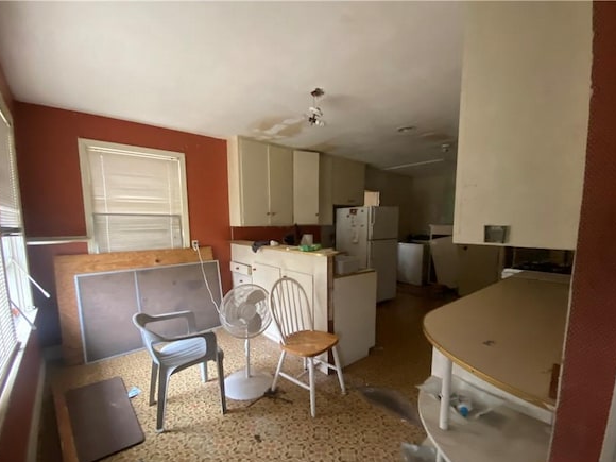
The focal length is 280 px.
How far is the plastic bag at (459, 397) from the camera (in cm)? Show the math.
Opposite edges: (424, 380), (491, 411)
Actual size ≈ 34.2 cm
Size in the image = √((491 − 424)² + (411 − 380)²) = 74 px
Distance from the camera = focal length × actual size ÷ size in the image = 280 × 34.2 ÷ 74 = 129.4 cm
